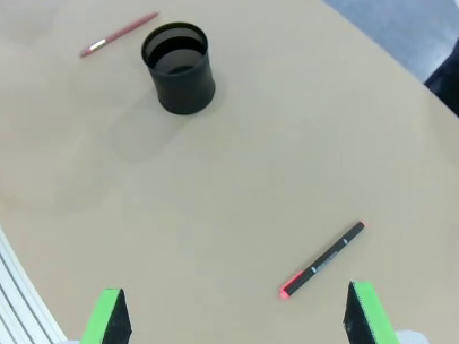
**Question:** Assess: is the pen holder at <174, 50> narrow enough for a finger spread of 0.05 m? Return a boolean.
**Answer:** False

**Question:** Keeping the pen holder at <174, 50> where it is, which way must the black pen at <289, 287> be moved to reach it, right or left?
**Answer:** Left

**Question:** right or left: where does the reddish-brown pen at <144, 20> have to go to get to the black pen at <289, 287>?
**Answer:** Right

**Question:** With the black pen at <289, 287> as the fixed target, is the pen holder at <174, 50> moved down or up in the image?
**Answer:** Down

